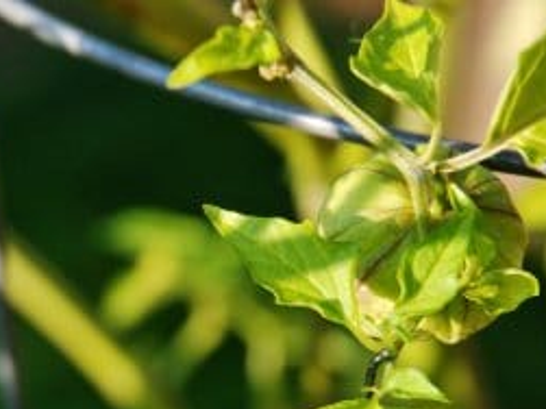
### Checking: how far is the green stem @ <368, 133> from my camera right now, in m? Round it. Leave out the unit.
0.46

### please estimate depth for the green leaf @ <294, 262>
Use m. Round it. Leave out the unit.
0.46

